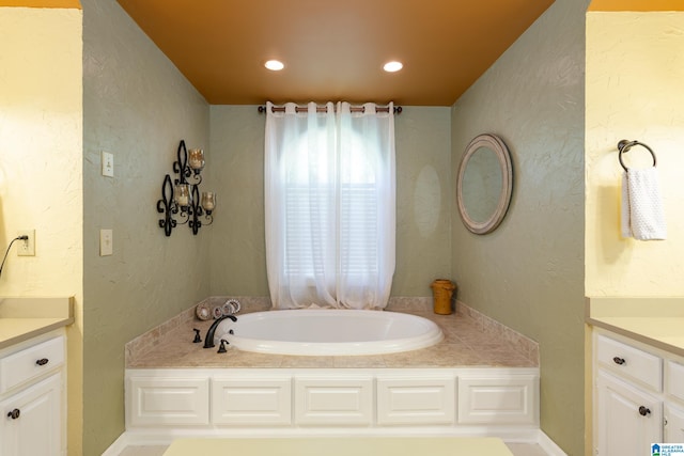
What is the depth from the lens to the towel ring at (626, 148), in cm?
160.3
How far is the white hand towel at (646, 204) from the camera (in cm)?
153.1
